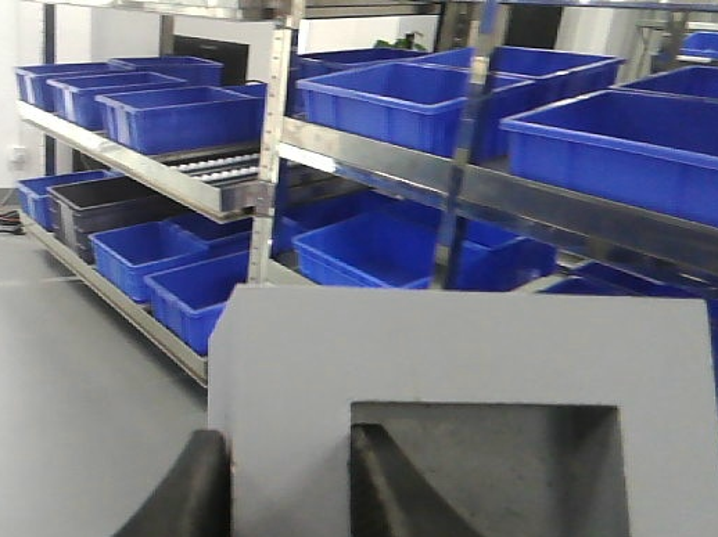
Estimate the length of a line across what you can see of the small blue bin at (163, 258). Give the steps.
True size ≈ 44.1 cm
Edge pixels: (100, 271), (207, 249)
Size in the image = √((207 - 100)² + (271 - 249)²) = 109 px
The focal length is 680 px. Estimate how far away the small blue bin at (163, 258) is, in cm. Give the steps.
Depth = focal length × true size / size in the image = 680 × 44.1 / 109 = 275.1 cm
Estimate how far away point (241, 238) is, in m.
2.66
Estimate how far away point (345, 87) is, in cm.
180.6
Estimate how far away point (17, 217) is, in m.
3.98
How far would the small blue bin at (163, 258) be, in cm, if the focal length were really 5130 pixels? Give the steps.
Depth = focal length × true size / size in the image = 5130 × 44.1 / 109 = 2075.5 cm
